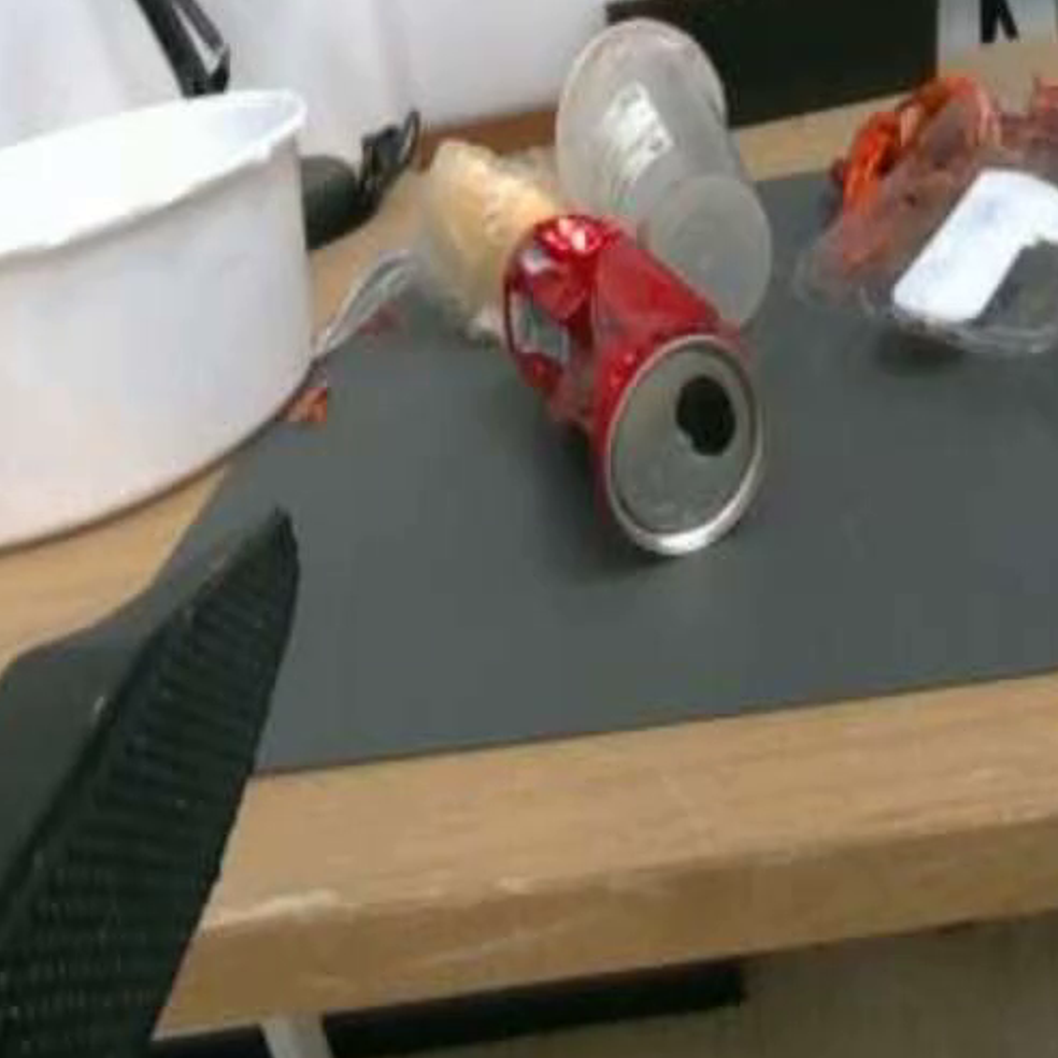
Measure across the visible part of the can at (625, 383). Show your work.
Real span ≈ 5.9 cm
Opposite edges: (566, 420), (721, 323)
Apparent span = √((721 − 566)² + (420 − 323)²) = 183 px
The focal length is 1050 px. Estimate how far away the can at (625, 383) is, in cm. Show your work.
Depth = focal length × real span / apparent span = 1050 × 5.9 / 183 = 33.9 cm
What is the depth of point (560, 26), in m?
0.788
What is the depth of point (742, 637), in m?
0.284
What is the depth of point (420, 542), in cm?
35.6
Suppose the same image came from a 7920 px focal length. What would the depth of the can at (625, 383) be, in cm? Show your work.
Depth = focal length × real span / apparent span = 7920 × 5.9 / 183 = 255.3 cm
